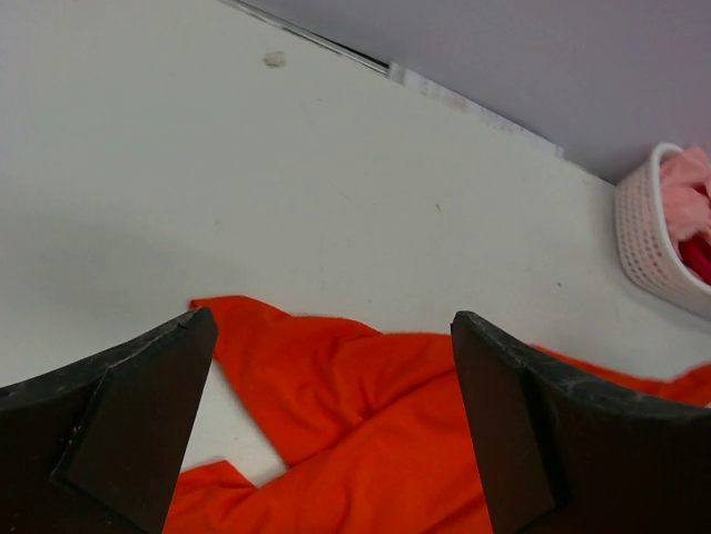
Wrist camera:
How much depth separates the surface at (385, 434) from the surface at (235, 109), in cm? ~6.9 cm
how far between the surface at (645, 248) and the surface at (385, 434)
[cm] ~47.4 cm
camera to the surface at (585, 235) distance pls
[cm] ~65.8 cm
